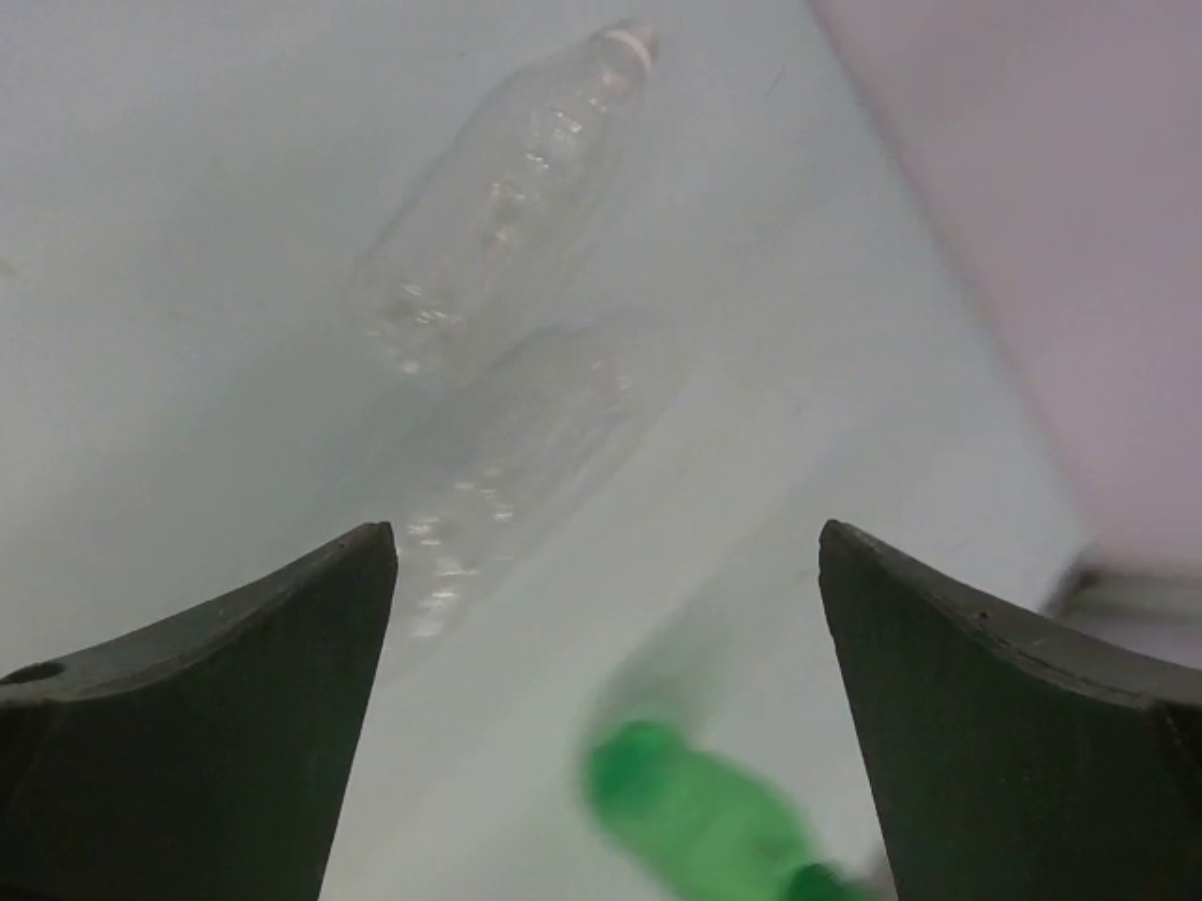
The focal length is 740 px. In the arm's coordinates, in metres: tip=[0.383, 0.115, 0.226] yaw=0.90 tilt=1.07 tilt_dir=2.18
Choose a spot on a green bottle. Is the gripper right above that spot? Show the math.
Green bottle: at (716, 834)
Going straight down, the gripper lands at: (391, 537)
Offset right in the picture ≈ 0.108 m
Offset up in the picture ≈ -0.116 m
Picture right, in the arm's axes = (cos(yaw), sin(yaw)) = (cos(0.90), sin(0.90)) = (0.622, 0.783)
Picture up, in the arm's axes = (-sin(yaw), cos(yaw)) = (-0.783, 0.622)
Move = offset right × picture right + offset up × picture up = 0.108 × (0.622, 0.783) + (-0.116) × (-0.783, 0.622) = (0.158, 0.012) m
New position = tip + move = (0.383, 0.115) + (0.158, 0.012) = (0.541, 0.127) m
Length of the move = √(0.158² + 0.012²) = 0.158 m
Lined up (within 0.02 m)? 0.158 ≥ 0.02, so no
